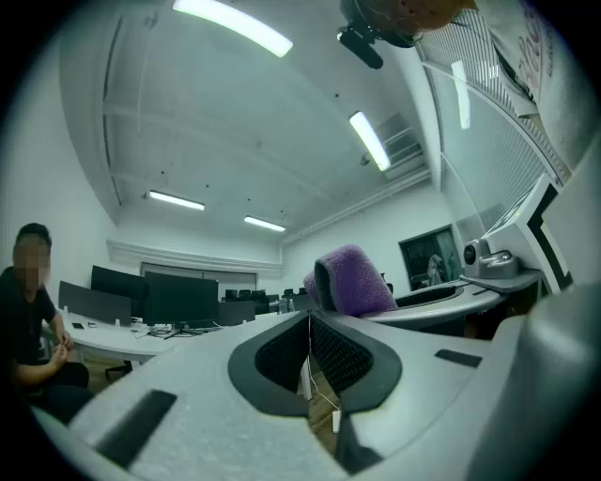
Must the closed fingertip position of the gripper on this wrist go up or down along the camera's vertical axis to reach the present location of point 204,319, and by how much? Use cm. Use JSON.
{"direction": "down", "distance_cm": 61.6}

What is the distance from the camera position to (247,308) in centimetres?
140.2

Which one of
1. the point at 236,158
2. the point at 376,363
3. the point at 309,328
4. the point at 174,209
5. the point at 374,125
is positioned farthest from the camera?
the point at 174,209

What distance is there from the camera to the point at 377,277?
0.102 metres

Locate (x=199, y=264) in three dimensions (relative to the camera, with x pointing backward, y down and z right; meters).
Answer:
(-3.467, 0.672, -3.001)

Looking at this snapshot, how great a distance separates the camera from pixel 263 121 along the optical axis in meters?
1.903

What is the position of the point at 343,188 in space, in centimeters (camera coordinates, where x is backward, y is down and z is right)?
(-354.4, -137.8, 98.8)

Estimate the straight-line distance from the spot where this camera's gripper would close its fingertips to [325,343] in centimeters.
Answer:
3.2

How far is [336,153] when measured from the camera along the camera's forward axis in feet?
8.607

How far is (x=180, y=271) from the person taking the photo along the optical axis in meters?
3.251

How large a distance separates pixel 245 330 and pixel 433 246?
355.6cm

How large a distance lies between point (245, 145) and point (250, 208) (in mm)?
1876

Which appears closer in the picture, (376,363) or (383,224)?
(376,363)

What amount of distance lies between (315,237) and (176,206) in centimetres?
412.2

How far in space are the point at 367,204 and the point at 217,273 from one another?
15.517ft

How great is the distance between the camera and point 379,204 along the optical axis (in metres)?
3.248

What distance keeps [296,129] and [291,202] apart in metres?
1.994

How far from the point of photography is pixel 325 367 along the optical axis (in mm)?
78

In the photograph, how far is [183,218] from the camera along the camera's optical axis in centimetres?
329.1

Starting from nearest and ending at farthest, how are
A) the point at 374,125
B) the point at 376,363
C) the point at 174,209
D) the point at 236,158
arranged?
the point at 376,363 → the point at 374,125 → the point at 236,158 → the point at 174,209

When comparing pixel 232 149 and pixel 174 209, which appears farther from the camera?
pixel 174 209

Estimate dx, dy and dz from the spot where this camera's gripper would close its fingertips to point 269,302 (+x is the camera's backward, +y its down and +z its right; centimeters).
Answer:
(-305.0, 139.8, -87.0)

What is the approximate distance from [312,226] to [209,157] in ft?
10.313

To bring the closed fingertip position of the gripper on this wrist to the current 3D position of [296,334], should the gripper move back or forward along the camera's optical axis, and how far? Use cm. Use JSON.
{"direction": "back", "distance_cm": 2.5}

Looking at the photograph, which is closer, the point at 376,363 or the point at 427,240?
the point at 376,363

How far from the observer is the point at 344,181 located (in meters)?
3.345

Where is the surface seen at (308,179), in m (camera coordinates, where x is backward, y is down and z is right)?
(-3.192, -1.435, 0.070)
